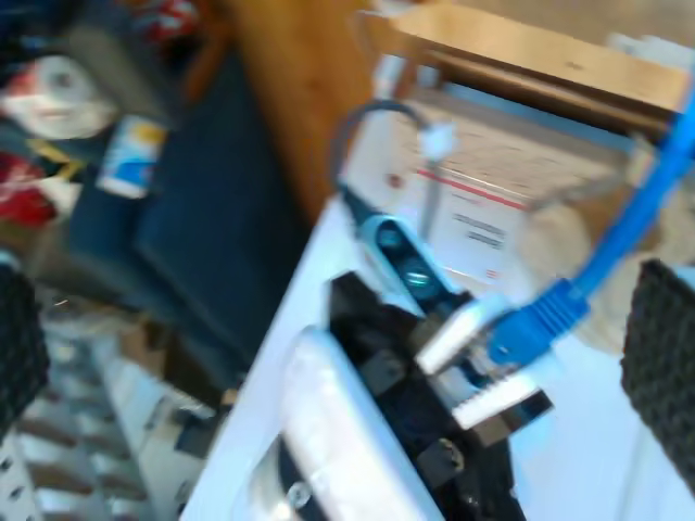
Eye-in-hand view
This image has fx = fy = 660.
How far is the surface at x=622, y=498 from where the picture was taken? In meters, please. 1.40 metres
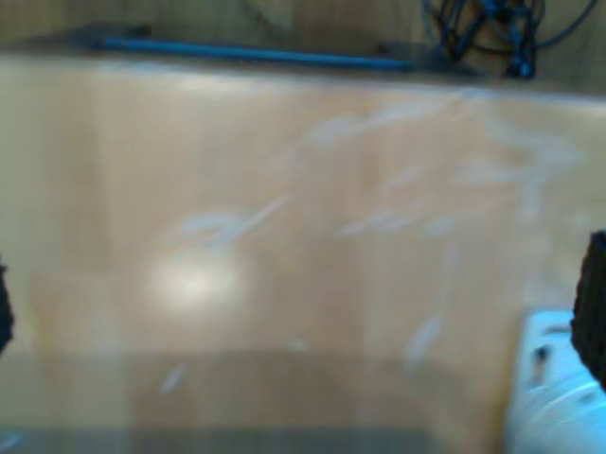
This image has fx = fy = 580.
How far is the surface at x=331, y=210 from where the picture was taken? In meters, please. 0.26 metres
